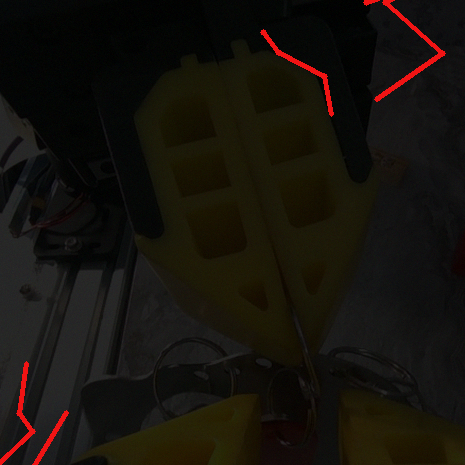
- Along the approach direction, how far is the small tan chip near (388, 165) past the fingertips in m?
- Around 0.348 meters forward.
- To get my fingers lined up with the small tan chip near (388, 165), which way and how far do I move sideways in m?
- It's 0.094 meters right.
